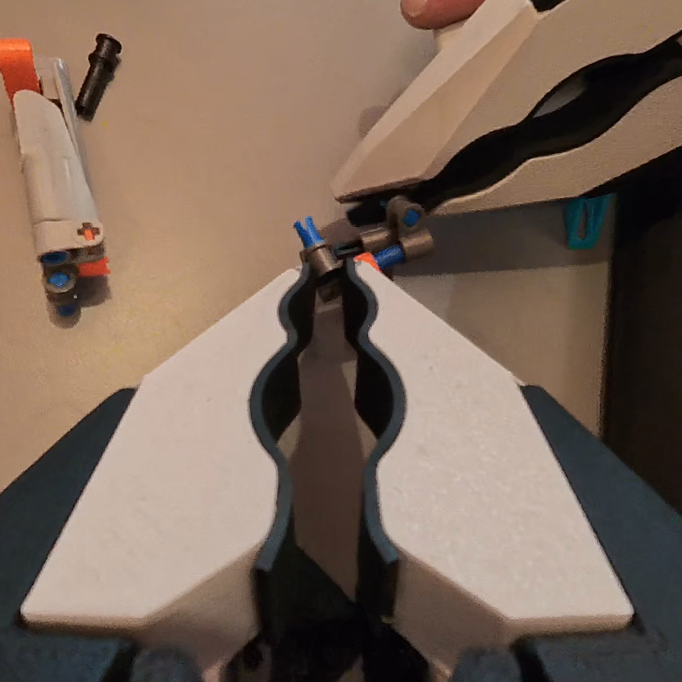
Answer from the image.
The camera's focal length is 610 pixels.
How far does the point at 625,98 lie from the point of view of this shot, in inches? About 6.1 in
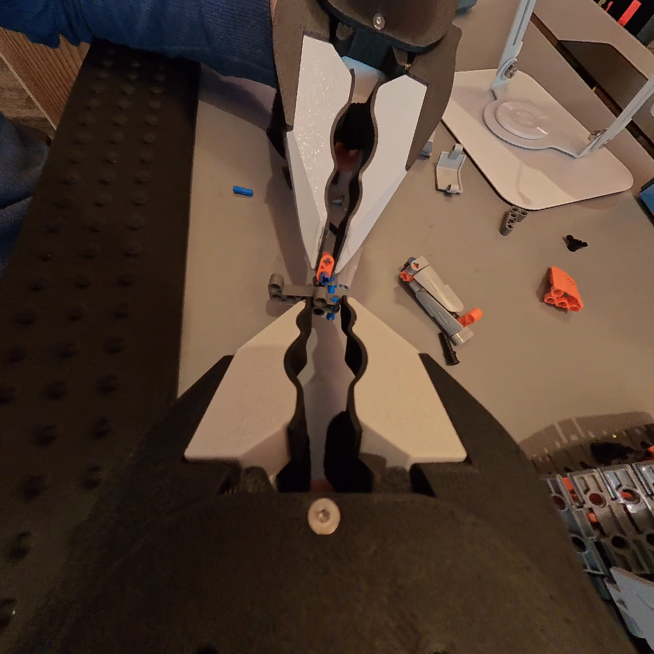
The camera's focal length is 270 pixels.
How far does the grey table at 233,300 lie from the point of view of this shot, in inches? About 7.6 in
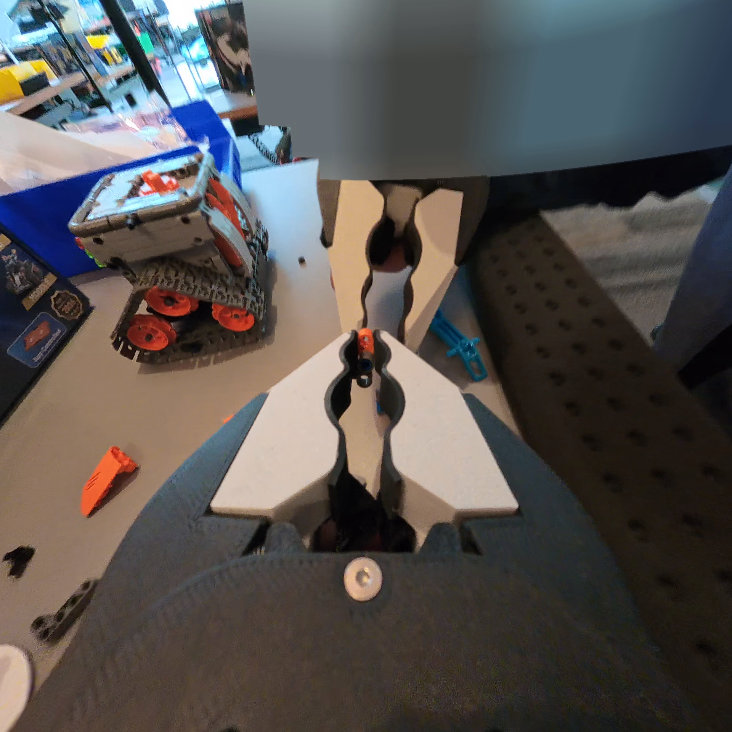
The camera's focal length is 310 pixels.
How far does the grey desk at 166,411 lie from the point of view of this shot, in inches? About 9.9 in
